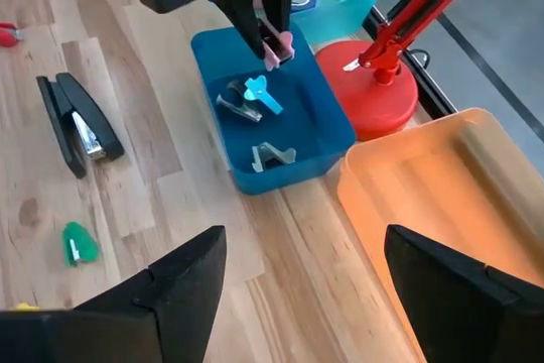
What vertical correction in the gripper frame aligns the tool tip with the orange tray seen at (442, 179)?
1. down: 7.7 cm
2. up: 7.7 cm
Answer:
1.
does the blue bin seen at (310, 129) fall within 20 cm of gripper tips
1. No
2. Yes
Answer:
1.
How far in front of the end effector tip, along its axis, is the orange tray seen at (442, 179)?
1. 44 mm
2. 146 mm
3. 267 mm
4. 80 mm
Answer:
3.
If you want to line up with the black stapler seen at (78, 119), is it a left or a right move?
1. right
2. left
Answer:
2.
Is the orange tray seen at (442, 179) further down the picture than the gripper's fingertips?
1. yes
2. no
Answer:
2.
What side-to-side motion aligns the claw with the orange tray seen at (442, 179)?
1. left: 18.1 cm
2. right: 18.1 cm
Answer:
2.
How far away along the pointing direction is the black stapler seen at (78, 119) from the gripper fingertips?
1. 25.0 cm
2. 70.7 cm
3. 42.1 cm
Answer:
1.
